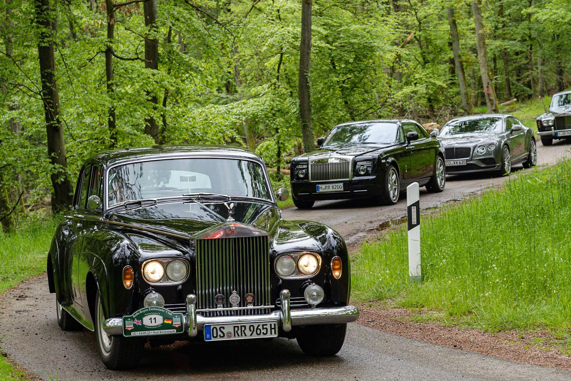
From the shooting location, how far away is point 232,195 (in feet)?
47.6

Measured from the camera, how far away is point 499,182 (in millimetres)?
36946

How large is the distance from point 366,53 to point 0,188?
22.3 metres

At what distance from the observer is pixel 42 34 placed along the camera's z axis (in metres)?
33.8

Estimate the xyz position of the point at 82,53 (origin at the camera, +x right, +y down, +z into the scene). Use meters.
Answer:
(-5.62, -3.77, 41.12)

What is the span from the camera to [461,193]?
33594 mm

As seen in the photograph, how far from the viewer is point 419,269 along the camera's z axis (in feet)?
61.2

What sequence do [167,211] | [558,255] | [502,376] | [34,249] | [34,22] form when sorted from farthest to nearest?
[34,22], [34,249], [558,255], [167,211], [502,376]

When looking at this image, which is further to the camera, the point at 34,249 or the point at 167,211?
the point at 34,249

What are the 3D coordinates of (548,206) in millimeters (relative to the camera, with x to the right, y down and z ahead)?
(3978, 241, 22422)

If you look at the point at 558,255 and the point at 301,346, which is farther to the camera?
the point at 558,255

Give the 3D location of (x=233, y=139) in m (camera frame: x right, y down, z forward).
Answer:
(-2.71, -2.68, 77.55)

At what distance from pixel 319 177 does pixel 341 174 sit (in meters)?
0.63

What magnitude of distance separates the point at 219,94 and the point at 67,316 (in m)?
51.1

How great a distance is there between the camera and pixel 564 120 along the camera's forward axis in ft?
175

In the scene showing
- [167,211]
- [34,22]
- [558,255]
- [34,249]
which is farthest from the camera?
[34,22]

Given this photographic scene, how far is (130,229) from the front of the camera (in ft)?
42.4

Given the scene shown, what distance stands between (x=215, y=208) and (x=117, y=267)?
227 cm

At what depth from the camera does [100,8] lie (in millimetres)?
56821

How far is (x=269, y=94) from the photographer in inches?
2120

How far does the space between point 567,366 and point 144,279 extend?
11.4ft

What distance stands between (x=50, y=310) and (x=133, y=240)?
6721 millimetres

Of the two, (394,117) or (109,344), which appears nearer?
(109,344)
